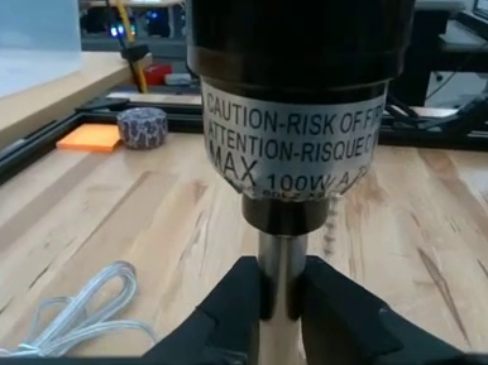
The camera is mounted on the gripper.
In the end effector frame, the vertical misalignment between the approach axis and the black socket at (300, 77) is 5.2 centimeters up.
